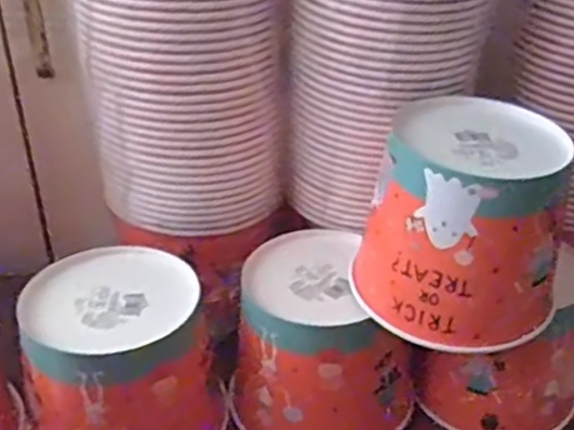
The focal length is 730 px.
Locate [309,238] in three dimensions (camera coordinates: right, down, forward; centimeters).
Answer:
(2.2, 2.1, 65.0)

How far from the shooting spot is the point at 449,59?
22.54 inches

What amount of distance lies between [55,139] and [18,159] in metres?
0.044

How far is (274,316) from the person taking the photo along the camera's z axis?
565mm

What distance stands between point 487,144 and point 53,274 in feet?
1.168

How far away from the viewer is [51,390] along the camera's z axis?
22.49 inches

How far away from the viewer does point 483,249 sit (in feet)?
1.610

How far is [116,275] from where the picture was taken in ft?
2.020

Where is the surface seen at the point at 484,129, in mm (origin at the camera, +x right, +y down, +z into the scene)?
(150, -65, 544)

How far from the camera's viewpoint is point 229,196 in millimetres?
659

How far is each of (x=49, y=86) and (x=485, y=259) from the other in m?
0.505

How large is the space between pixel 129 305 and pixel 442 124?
0.280 meters

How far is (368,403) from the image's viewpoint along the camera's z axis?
0.618 m

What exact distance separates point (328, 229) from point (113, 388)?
0.752 ft

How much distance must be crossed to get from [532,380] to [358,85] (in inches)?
11.55

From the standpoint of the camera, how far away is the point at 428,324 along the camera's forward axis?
0.526 meters

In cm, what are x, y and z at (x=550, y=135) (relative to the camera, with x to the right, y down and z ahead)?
(19.6, -5.9, 52.8)

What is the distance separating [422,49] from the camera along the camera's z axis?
1.853ft
